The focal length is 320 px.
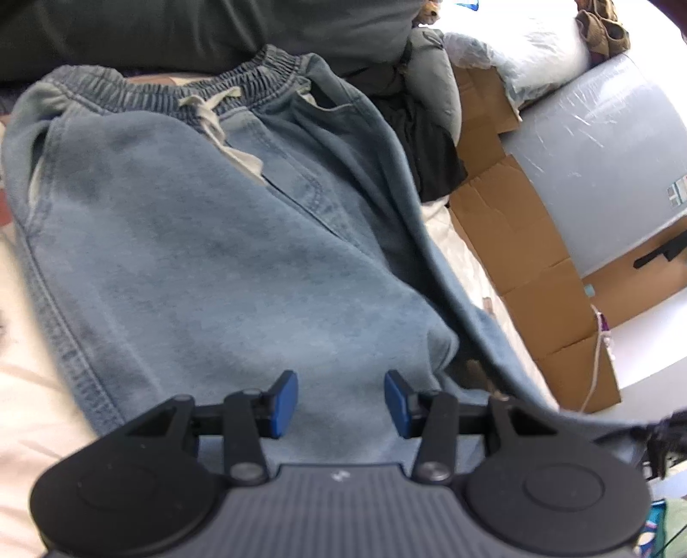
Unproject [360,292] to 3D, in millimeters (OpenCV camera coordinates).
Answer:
(8, 3, 240)

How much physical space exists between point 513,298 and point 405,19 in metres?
0.662

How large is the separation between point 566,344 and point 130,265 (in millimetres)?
836

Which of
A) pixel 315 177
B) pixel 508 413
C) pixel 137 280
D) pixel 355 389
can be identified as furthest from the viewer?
pixel 315 177

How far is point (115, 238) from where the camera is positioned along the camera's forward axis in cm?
14.6

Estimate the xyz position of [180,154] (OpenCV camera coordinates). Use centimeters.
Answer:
(-11.6, -9.2, 18.2)

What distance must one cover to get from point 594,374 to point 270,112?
0.852m

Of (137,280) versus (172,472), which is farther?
(137,280)

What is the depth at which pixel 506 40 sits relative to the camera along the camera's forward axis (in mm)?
488

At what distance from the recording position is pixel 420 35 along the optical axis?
40.6 cm

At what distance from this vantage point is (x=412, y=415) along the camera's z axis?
0.094m

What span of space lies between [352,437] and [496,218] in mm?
694

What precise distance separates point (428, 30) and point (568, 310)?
2.217 ft

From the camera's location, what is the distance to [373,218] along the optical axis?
0.325m

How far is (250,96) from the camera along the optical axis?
0.287 m

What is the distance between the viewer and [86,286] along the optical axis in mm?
121

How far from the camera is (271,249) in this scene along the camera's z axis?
211 mm

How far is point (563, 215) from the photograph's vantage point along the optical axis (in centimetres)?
62.7

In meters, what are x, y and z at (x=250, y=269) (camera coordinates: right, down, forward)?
(-0.064, -0.013, 0.201)

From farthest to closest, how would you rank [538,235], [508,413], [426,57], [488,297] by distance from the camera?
[538,235]
[488,297]
[426,57]
[508,413]

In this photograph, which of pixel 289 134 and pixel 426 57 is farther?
pixel 426 57

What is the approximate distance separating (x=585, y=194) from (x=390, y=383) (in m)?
0.763

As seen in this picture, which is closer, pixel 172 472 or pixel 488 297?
pixel 172 472
